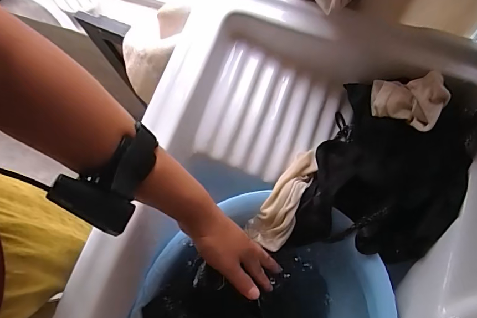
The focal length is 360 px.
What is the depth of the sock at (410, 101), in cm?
47.0
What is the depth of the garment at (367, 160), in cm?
48.7
